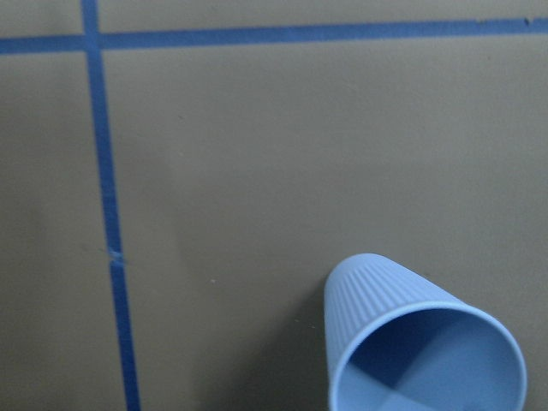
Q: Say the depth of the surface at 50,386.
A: 278 millimeters
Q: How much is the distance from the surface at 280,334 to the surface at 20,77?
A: 234 millimeters
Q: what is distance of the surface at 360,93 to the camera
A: 250 millimeters
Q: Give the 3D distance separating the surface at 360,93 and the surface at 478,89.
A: 75 millimeters
